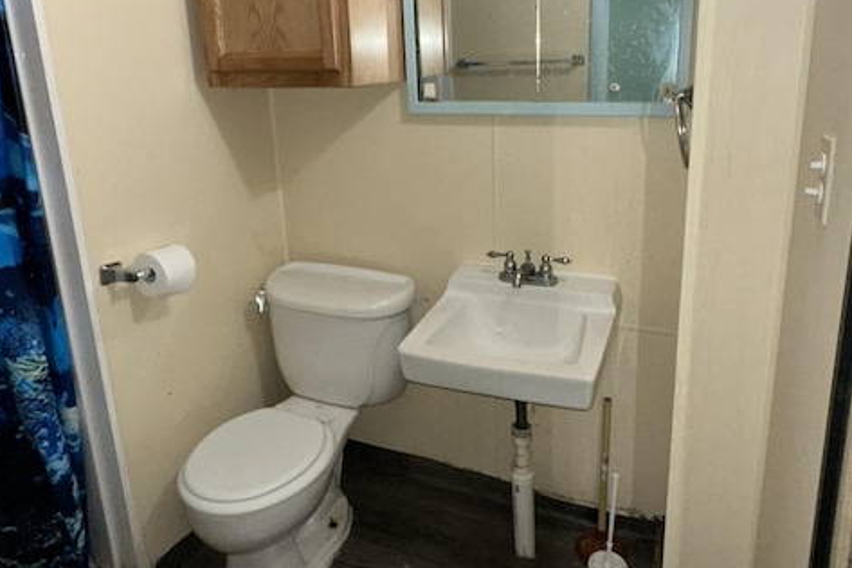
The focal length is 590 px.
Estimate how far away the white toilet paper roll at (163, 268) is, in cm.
149.4
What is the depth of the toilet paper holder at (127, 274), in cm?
147.0
